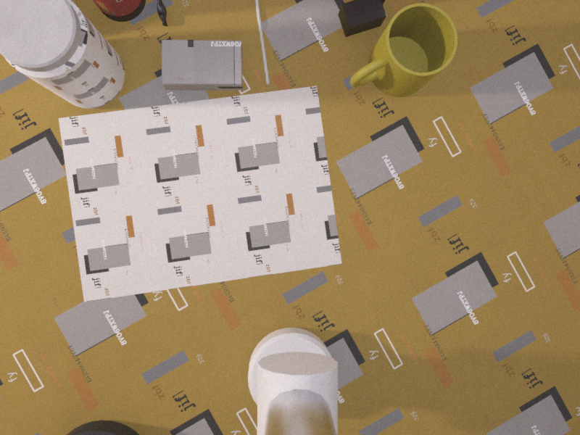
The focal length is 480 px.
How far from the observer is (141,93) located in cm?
54.6

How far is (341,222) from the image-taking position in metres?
0.557

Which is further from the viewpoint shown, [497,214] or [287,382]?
[497,214]

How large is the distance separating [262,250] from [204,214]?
0.079 meters

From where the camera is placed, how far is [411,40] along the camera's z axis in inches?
22.05

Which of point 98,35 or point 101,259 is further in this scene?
point 101,259

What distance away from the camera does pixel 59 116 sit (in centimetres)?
54.1

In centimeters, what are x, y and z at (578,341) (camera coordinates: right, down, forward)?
(34.5, 14.9, 57.2)

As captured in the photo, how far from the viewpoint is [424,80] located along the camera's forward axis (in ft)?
1.647

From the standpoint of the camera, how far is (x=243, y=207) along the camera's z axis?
551 millimetres

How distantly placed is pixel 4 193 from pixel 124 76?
0.618 feet

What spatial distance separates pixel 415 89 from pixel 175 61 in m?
0.270

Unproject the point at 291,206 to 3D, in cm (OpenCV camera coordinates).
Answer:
(0.2, -1.2, 55.4)

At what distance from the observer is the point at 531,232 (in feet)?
1.870

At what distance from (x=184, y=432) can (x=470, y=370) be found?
1.119ft

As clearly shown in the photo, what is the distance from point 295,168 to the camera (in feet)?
1.820

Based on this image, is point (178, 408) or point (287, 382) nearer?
point (287, 382)
